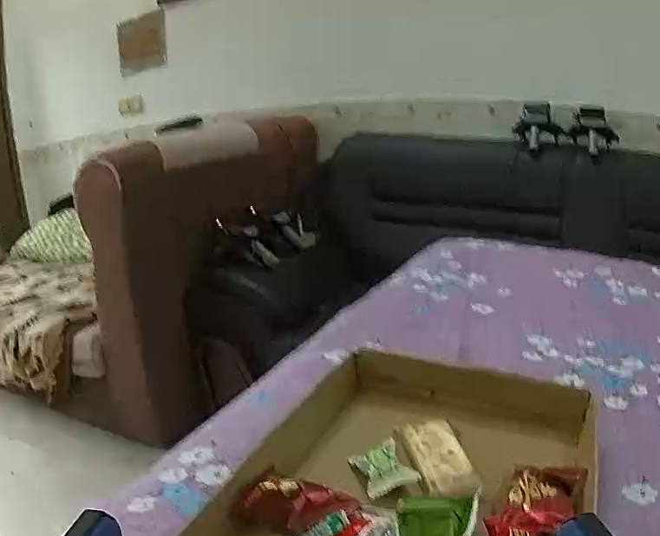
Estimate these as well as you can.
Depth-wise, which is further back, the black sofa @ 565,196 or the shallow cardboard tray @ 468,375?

the black sofa

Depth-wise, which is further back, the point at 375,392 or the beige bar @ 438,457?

the point at 375,392

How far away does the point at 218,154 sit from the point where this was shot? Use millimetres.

1545 millimetres

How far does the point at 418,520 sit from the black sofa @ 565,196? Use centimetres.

142.3 centimetres

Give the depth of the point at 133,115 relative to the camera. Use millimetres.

2478 millimetres

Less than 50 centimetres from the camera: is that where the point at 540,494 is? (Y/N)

Y

